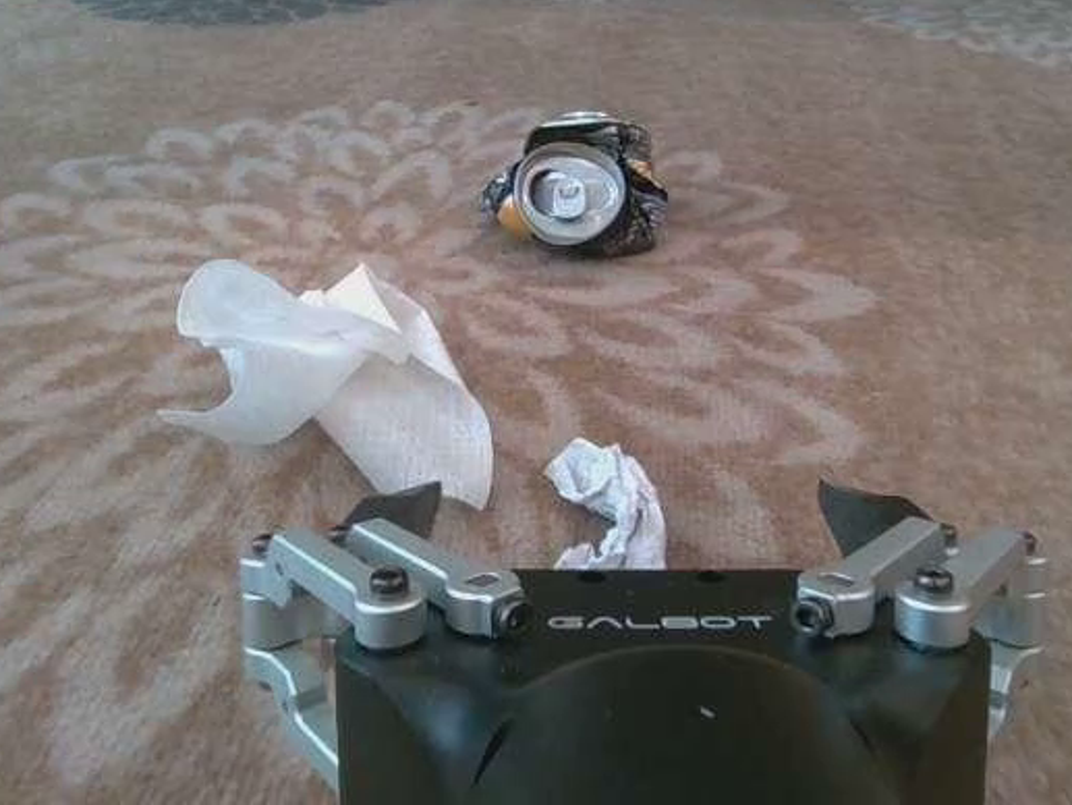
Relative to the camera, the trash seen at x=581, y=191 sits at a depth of 38.2 cm.
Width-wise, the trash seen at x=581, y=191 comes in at 7.9 cm.
